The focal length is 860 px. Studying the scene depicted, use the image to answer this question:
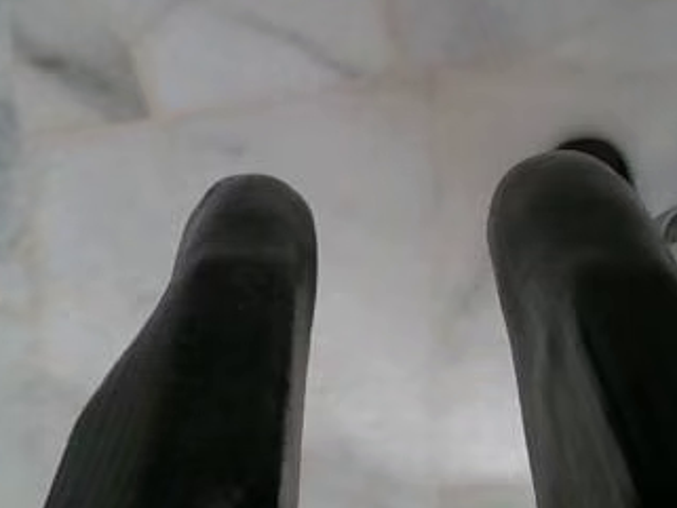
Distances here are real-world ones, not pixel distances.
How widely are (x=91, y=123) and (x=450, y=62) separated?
0.280 metres

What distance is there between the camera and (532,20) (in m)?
0.621

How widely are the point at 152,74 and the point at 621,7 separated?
355 millimetres

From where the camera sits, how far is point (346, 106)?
2.112 feet

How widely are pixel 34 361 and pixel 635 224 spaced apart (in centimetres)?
67.7

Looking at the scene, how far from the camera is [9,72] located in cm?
65.9

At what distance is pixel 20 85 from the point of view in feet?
2.167

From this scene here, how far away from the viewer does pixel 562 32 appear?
62.1 cm

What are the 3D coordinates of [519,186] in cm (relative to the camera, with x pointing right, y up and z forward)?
(2.1, 0.8, 10.1)

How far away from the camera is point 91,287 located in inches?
27.01

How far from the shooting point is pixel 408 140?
645 millimetres

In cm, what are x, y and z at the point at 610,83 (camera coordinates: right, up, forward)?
(20.1, 12.7, 62.5)

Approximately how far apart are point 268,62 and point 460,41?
145 millimetres

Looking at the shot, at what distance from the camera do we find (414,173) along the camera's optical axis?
0.650 m

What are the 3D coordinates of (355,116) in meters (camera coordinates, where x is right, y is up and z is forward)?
(0.012, 0.105, 0.645)

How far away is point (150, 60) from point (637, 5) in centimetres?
36.8

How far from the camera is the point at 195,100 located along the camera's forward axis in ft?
2.137

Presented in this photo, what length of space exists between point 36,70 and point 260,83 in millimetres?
176
